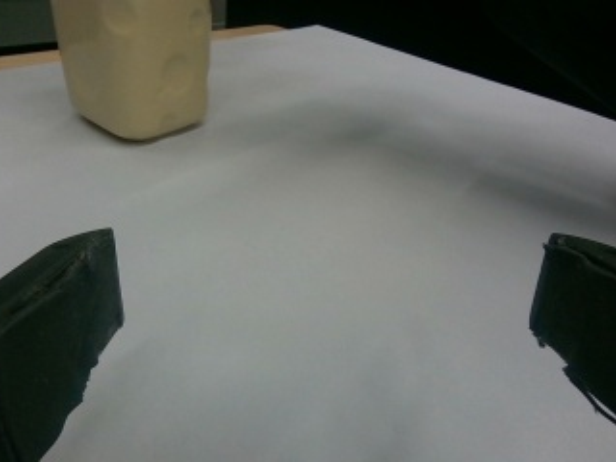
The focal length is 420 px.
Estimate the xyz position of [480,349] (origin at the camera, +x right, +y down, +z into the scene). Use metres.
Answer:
(0.079, 0.055, 0.196)

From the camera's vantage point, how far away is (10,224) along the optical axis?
208 mm

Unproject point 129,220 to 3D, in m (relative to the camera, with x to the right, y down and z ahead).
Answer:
(-0.098, -0.006, 0.226)

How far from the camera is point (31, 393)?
0.061 m

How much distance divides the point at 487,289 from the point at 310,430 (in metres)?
0.131

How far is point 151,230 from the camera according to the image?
223 mm

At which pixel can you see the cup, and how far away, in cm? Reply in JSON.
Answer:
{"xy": [137, 62], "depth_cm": 25.4}

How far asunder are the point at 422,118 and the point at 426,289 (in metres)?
0.247

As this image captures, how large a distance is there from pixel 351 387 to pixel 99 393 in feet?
0.314

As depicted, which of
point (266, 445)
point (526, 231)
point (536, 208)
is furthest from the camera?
point (536, 208)

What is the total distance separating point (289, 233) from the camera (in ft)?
0.787

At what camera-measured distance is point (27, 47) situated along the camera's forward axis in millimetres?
1500

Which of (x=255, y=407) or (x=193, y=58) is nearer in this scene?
(x=255, y=407)

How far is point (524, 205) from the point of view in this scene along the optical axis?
31.2 cm

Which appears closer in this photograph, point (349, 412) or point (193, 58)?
point (349, 412)

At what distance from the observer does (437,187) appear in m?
0.310

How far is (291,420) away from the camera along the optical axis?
0.153 m

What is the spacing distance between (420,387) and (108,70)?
0.822 ft
